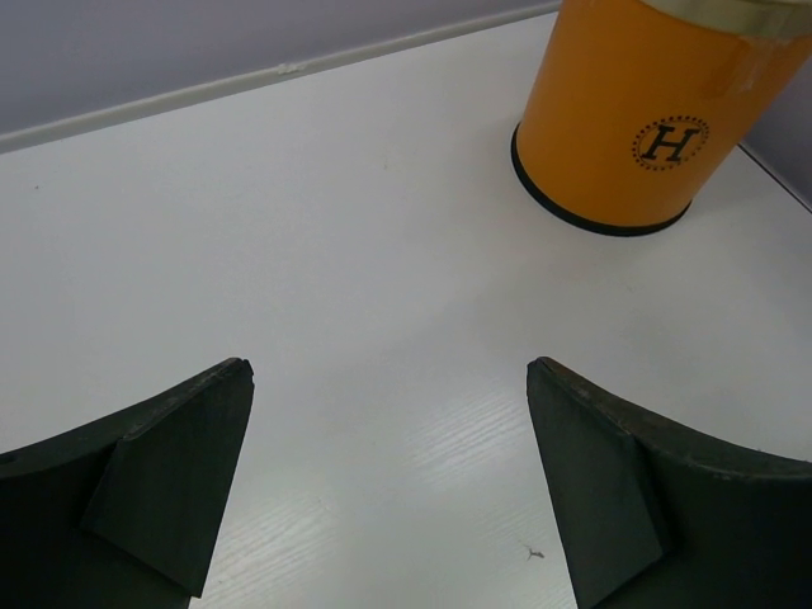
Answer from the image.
<question>How far does the orange bin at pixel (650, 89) sit to either side of the jaws in centimetres?</question>
<answer>right 21.3</answer>
<question>Tell me how much farther the gripper must advance to line up with the orange bin. (Unit: centimetres) Number only.</question>
<answer>33.1</answer>
